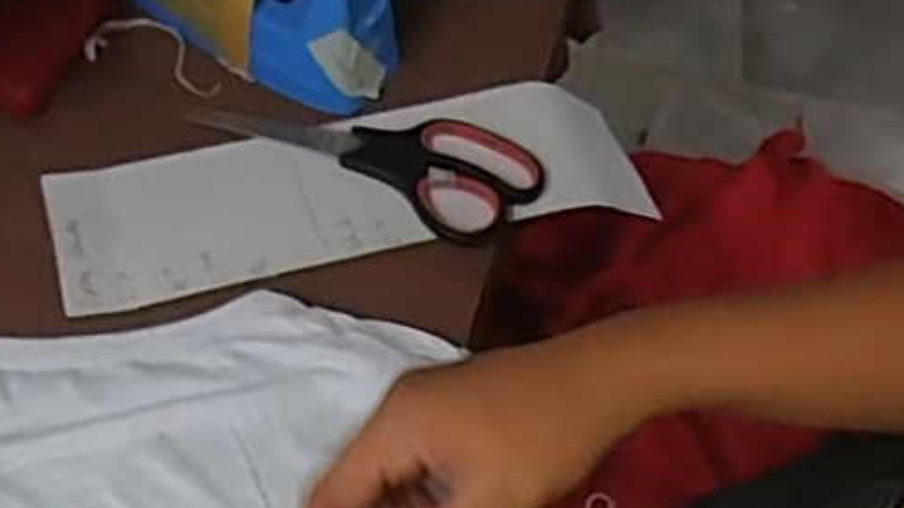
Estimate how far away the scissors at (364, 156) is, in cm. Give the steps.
Opposite edges: (206, 113), (482, 244)
Physical span across the line of sight ~ 15.6 cm
Span in pixels = sqrt((482 - 206)**2 + (244 - 113)**2) = 306 px
Focal length ~ 1160 px
Distance = focal length * physical span / span in pixels = 1160 * 15.6 / 306 = 59.1 cm
